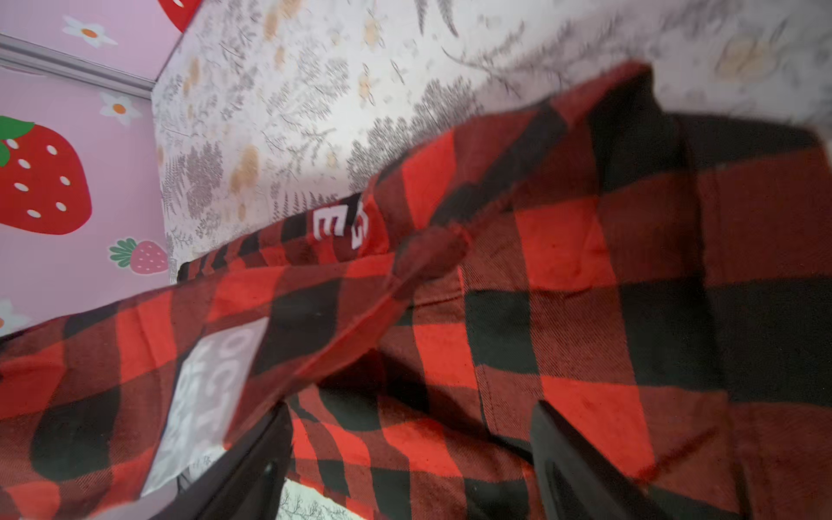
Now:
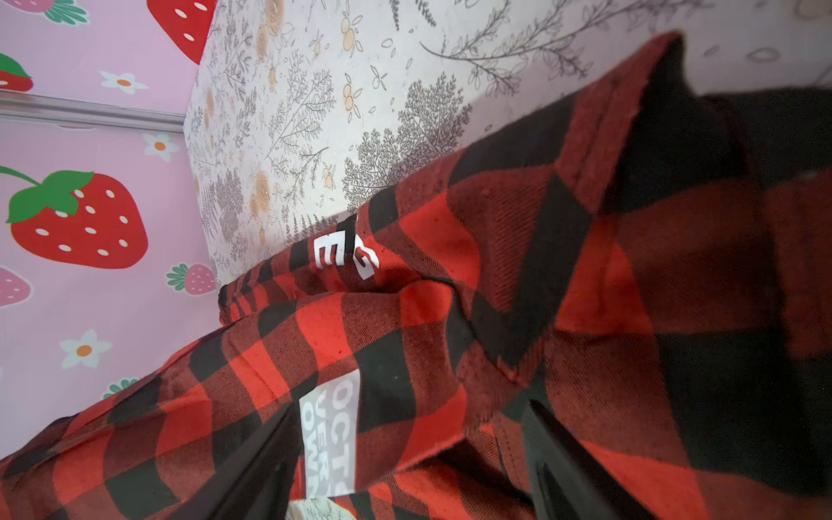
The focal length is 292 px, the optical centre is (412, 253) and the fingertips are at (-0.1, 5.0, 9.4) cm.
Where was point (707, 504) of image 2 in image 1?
[645, 412]
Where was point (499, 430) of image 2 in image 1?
[483, 382]
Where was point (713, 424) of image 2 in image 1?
[654, 347]
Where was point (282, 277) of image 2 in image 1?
[270, 249]
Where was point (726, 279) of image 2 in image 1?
[667, 241]
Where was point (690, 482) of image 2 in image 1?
[635, 397]
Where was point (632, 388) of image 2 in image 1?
[599, 327]
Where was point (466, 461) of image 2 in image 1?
[448, 414]
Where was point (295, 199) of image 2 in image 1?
[290, 176]
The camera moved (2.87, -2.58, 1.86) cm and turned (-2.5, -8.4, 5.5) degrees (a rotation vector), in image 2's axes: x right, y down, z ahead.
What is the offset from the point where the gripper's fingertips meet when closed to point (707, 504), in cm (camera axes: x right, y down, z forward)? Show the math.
In image 1: (645, 412)
Lens distortion: small
With the camera's turn undone = (645, 412) rotated by (2.5, 8.4, -5.5) degrees = (735, 390)
Parallax in y = 390 - 504 = -114 px
Pixels from centre = 390 - 253 = 137 px
Depth = (focal length · move down - pixels from centre · move ahead) / parallax = (292 · (-2.58) - 137 · 1.86) / (-114) = (-753.36 - 254.82) / (-114) = -1008.18 / (-114) = 8.8 cm
Right of the camera ≈ 8.9 cm
Down from the camera ≈ 7.2 cm
From the fingertips = (right, down, depth) - fingertips = (8.9, 7.2, 8.8) - (-0.1, 5.0, 9.4) = (9.0, 2.2, -0.6) cm
Between the fingers? no
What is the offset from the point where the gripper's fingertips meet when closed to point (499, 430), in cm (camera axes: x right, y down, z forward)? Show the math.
In image 1: (483, 382)
Lens distortion: small
With the camera's turn undone = (483, 382) rotated by (2.5, 8.4, -5.5) degrees = (541, 363)
Parallax in y = 363 - 430 = -67 px
Pixels from centre = 363 - 253 = 110 px
Depth = (focal length · move down - pixels from centre · move ahead) / parallax = (292 · (-2.58) - 110 · 1.86) / (-67) = (-753.36 - 204.6) / (-67) = -957.96 / (-67) = 14.3 cm
Right of the camera ≈ 4.3 cm
Down from the camera ≈ 8.2 cm
From the fingertips = (right, down, depth) - fingertips = (4.3, 8.2, 14.3) - (-0.1, 5.0, 9.4) = (4.4, 3.2, 4.9) cm
Between the fingers? no
